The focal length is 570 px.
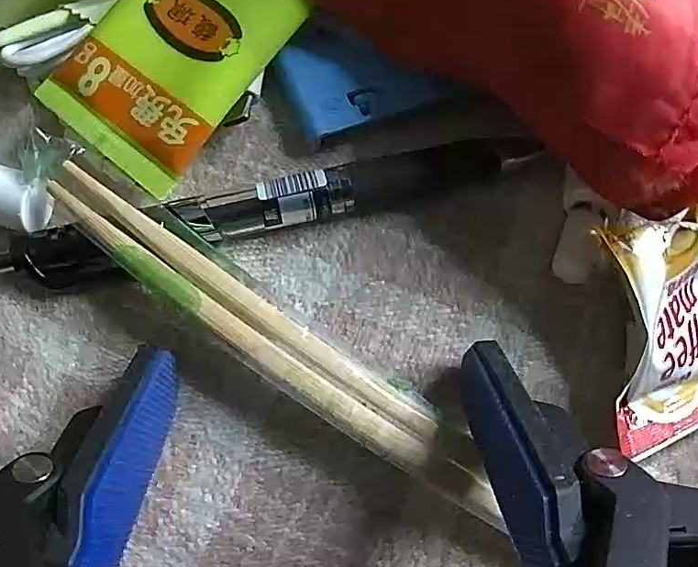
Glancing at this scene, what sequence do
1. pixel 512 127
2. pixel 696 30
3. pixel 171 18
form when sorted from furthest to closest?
pixel 512 127, pixel 171 18, pixel 696 30

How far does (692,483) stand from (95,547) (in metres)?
0.134

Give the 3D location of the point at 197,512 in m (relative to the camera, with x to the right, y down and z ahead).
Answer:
(-0.032, 0.052, 0.115)

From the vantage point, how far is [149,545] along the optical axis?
112 mm

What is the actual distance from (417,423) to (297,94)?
0.083 meters

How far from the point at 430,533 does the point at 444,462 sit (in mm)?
20

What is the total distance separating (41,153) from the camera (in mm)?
123

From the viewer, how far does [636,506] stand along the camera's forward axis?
0.227ft

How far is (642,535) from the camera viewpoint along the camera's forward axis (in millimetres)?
64

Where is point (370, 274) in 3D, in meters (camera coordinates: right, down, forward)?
(0.005, -0.002, 0.131)

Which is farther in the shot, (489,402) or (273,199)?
(273,199)

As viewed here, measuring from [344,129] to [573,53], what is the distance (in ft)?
0.190

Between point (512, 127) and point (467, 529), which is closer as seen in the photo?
point (467, 529)

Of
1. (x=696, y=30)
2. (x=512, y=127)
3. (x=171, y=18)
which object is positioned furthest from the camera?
(x=512, y=127)

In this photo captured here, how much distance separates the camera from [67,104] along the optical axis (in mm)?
120

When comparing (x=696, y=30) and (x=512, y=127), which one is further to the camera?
(x=512, y=127)

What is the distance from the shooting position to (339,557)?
0.374 ft

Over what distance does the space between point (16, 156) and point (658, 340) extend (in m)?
0.170

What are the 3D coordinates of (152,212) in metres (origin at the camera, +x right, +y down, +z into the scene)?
(-0.045, -0.016, 0.122)

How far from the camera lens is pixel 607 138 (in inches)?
4.11

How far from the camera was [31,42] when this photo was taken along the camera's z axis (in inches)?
5.03

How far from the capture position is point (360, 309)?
0.129 m
